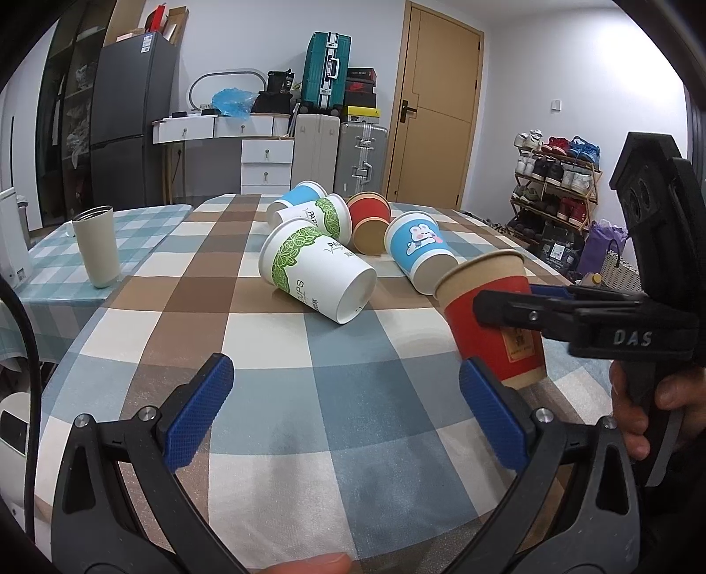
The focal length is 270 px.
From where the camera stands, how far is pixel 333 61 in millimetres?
1494

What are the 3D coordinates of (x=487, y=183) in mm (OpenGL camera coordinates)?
(1557, 1103, -2605)

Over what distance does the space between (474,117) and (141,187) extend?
3463 millimetres

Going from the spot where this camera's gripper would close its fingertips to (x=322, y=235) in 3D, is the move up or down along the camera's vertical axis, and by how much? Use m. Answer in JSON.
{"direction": "up", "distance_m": 0.079}

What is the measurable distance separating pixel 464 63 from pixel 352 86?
1.75 meters

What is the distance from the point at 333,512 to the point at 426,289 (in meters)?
0.25

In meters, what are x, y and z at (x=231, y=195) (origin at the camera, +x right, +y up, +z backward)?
(-0.307, 0.230, -0.648)

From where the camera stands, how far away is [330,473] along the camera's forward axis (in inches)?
4.97

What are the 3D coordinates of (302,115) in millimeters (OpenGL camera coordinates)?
(-314, 1146, -1605)

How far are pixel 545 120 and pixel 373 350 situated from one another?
287.0cm

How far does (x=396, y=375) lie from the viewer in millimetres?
199

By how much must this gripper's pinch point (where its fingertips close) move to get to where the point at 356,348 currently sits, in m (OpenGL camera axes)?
(0.007, -0.020, -0.091)

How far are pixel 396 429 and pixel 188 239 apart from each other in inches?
15.67

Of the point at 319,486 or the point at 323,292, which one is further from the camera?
the point at 323,292

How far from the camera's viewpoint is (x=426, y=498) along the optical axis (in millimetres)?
113

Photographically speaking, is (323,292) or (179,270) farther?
(179,270)

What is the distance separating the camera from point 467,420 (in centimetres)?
16.2

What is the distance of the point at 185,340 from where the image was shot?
20.2 centimetres

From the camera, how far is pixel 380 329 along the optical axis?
24.7cm

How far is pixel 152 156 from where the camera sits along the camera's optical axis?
1.55m

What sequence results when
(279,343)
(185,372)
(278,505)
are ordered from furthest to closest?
(279,343) → (185,372) → (278,505)

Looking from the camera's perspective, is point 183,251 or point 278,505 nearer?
point 278,505

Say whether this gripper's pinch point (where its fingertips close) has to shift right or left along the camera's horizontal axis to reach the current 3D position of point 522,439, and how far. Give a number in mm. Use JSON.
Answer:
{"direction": "right", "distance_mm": 51}

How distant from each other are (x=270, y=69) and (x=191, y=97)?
0.72m

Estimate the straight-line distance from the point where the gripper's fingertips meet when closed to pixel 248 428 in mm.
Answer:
85

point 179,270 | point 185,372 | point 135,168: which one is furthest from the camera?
point 135,168

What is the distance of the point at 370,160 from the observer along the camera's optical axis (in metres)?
1.83
